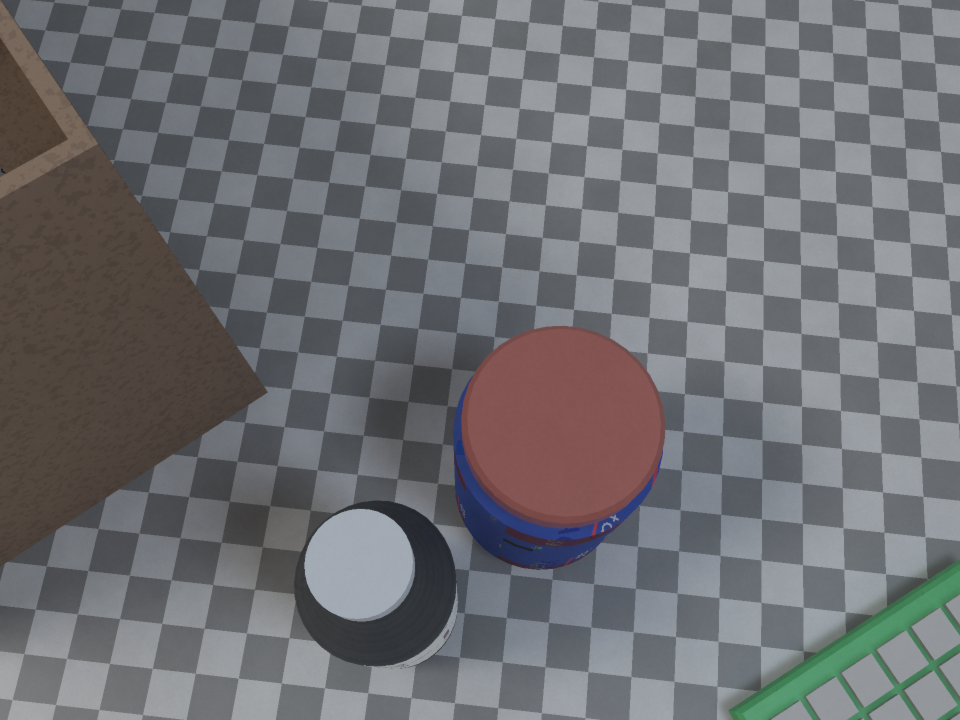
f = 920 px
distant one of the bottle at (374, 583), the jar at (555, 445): the jar
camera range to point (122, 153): 19.2 in
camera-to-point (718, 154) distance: 19.4 in
